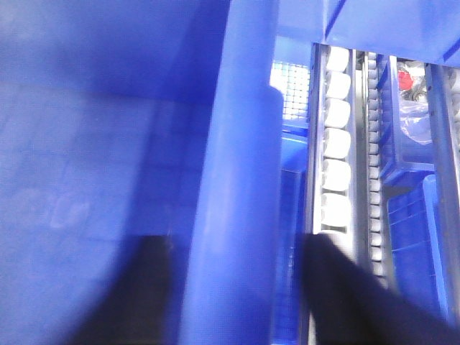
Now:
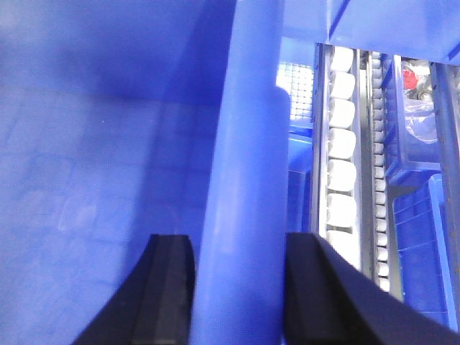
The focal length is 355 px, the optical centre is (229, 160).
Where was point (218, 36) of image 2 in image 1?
[214, 34]
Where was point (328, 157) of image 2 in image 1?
[322, 157]
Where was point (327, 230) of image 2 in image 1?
[321, 229]
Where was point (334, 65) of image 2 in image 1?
[330, 64]
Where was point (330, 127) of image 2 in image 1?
[326, 127]
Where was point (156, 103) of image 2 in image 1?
[151, 100]
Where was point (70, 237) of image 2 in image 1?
[62, 235]
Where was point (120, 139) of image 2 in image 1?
[114, 137]
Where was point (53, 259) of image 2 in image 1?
[45, 257]
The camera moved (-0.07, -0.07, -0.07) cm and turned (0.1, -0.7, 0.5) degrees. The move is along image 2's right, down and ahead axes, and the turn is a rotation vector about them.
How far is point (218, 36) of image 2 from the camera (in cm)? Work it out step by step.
In image 1: (214, 34)
Lens distortion: small
Corrected for the turn = (214, 34) rotated by (-0.1, 0.7, -0.5) degrees = (217, 35)
Disparity in x = 217 − 218 = -1 px, too small to triangulate
Estimated depth ≈ 22.7 cm
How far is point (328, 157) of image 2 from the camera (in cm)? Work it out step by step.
In image 1: (322, 157)
Lens distortion: small
Corrected for the turn = (322, 157) rotated by (-0.1, 0.7, -0.5) degrees = (327, 157)
Disparity in x = 327 − 328 = -1 px, too small to triangulate
Estimated depth ≈ 36.7 cm
